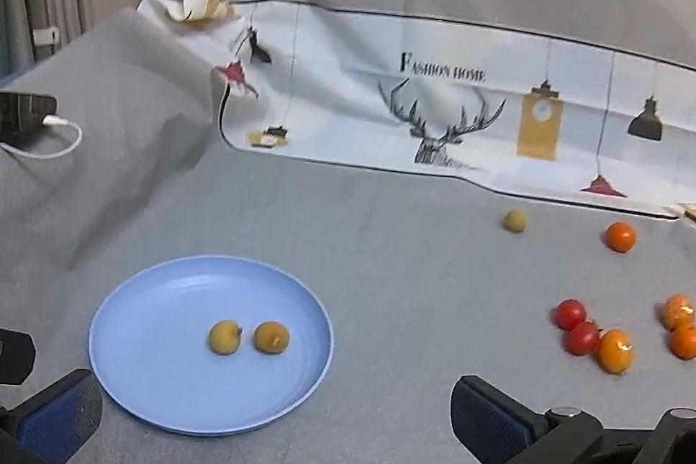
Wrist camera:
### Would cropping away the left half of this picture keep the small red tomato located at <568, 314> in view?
yes

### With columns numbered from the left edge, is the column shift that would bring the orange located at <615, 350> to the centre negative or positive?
negative

